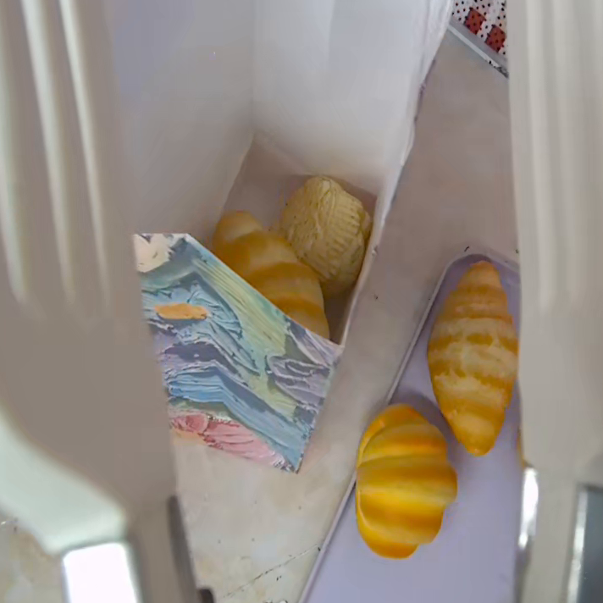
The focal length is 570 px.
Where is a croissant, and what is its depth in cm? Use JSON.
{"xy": [473, 329], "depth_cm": 41.8}
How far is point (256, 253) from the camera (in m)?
0.370
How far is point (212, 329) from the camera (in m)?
0.217
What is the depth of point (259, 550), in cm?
38.3
